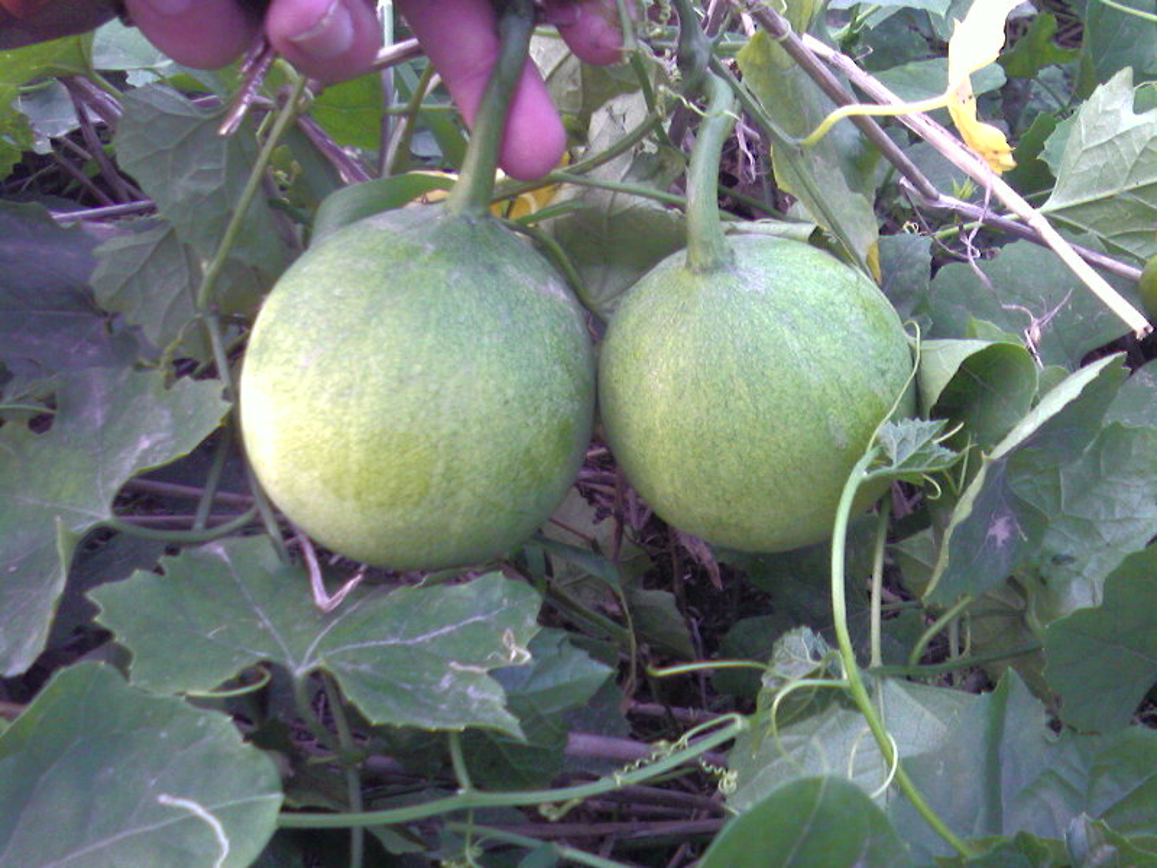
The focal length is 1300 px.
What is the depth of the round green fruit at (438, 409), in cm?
27.2
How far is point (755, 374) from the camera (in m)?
0.280
